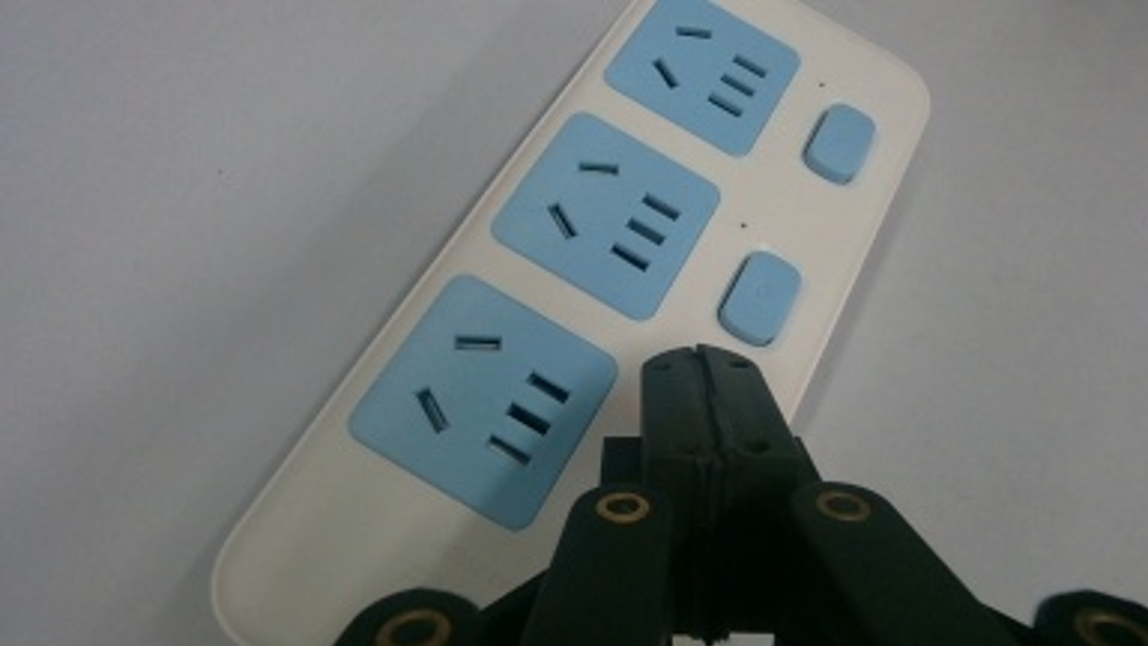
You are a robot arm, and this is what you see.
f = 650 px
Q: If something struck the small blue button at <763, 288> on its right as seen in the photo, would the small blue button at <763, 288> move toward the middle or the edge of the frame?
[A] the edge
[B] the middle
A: [B] the middle
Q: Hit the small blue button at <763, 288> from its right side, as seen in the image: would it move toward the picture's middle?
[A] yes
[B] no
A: [A] yes
